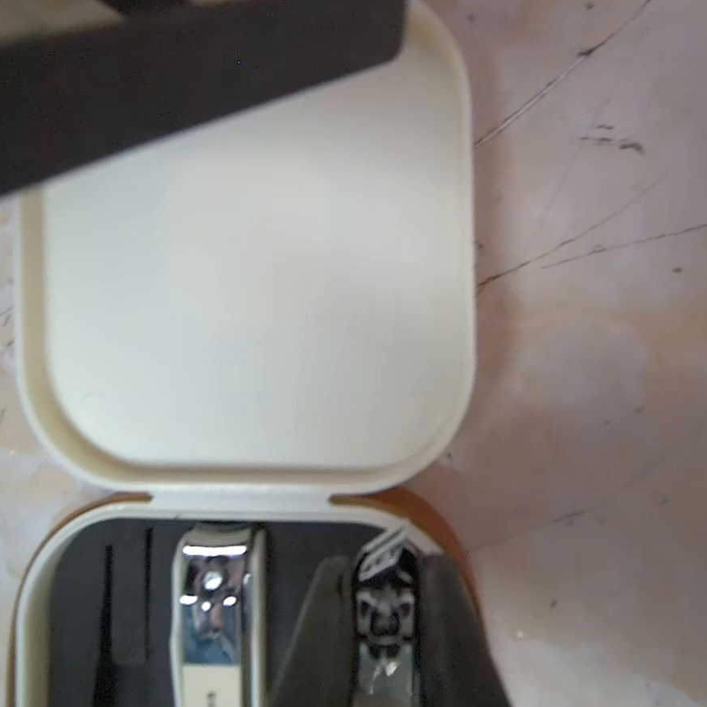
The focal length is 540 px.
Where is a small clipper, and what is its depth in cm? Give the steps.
Pixel: (217, 570)
Edge pixels: (172, 658), (263, 657)
Span in pixels = sqrt((263 - 172)**2 + (658 - 657)**2) = 91 px
Actual span ~ 2.2 cm
Distance from the camera = focal length * actual span / span in pixels = 540 * 2.2 / 91 = 13.1 cm
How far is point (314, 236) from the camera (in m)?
0.14
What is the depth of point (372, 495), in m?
0.14
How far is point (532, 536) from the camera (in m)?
0.14
